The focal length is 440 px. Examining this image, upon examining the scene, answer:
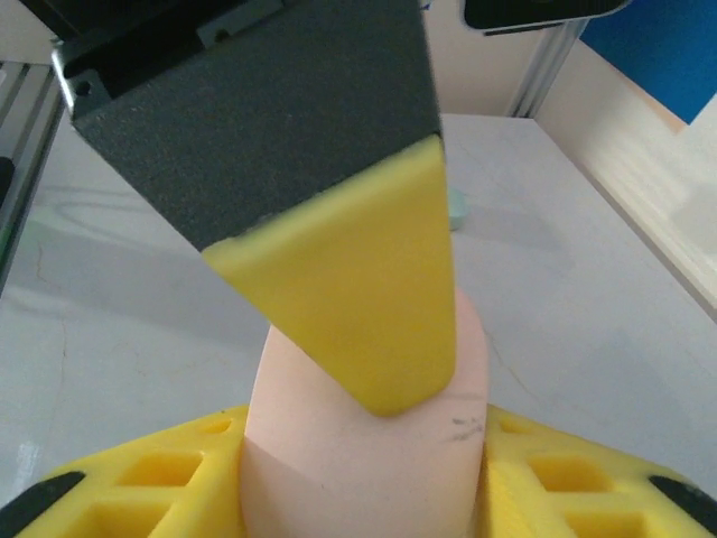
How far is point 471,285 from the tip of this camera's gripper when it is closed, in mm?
383

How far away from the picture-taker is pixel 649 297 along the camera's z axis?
0.50 metres

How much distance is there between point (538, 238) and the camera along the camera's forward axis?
533mm

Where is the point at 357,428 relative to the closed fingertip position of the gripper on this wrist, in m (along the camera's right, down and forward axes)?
(-0.001, -0.007, -0.020)

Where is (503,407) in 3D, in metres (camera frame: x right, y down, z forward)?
(0.125, 0.118, 0.368)

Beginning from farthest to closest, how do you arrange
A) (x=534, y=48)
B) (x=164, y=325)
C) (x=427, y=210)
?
(x=534, y=48) → (x=164, y=325) → (x=427, y=210)

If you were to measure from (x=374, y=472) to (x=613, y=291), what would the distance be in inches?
20.11

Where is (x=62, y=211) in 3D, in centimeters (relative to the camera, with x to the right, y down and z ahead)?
(-28.2, -5.4, 41.9)

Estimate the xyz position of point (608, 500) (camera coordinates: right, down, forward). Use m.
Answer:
(0.034, 0.031, 0.058)

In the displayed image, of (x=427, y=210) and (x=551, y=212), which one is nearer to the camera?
(x=427, y=210)

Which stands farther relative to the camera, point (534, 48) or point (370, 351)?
point (534, 48)

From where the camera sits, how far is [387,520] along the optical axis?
0.07 meters

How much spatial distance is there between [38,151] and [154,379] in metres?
0.32

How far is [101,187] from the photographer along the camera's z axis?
1.475ft

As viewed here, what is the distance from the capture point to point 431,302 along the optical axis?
0.06 metres

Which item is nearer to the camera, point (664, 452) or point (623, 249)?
point (664, 452)

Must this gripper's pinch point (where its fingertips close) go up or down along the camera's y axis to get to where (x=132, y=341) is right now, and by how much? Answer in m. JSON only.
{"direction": "down", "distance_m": 0.024}

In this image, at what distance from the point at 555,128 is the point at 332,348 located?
80.4 centimetres

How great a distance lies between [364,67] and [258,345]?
0.33 metres

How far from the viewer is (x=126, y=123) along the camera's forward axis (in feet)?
0.17

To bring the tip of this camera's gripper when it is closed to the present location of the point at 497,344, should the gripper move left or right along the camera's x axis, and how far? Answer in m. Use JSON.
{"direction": "right", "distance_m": 0.133}

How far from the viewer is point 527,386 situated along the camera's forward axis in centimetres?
38.7

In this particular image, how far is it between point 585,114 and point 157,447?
0.78 m

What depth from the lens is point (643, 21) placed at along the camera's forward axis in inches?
23.06

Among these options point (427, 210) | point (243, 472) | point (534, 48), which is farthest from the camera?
point (534, 48)

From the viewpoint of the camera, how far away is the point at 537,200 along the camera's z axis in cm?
58.8

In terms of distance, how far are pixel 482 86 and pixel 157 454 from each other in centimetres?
80.7
